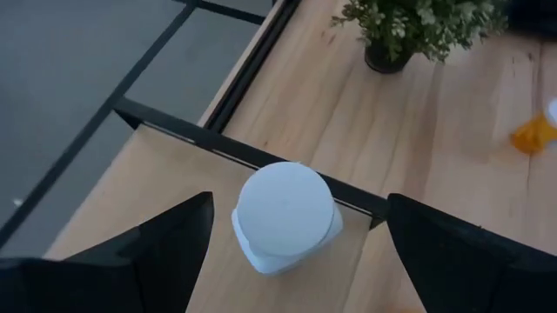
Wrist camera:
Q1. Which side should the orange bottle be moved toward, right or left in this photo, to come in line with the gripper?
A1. Left

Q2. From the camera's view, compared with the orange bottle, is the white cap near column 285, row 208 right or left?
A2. Left

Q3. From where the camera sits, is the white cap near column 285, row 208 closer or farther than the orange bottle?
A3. Closer

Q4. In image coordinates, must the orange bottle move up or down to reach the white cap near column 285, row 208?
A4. Down

